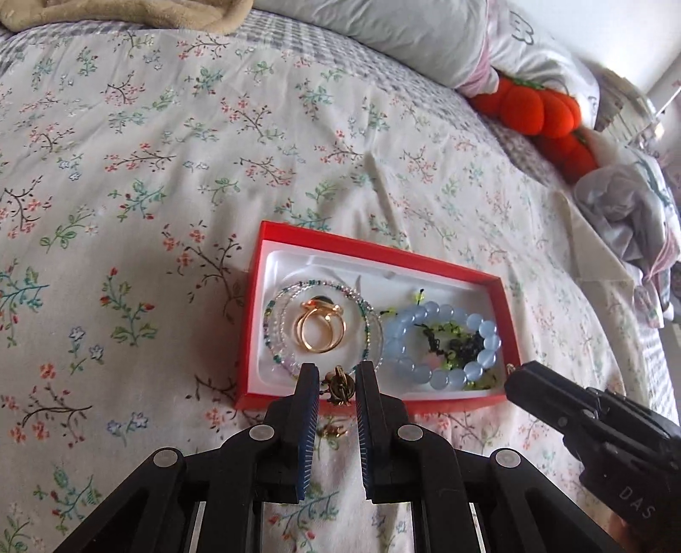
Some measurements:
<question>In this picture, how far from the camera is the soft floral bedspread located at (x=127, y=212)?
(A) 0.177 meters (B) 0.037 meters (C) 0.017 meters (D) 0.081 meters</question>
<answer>(A)</answer>
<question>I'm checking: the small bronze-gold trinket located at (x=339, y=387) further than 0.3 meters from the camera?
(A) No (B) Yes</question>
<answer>(A)</answer>
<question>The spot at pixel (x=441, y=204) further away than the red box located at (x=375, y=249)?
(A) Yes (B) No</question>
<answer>(A)</answer>
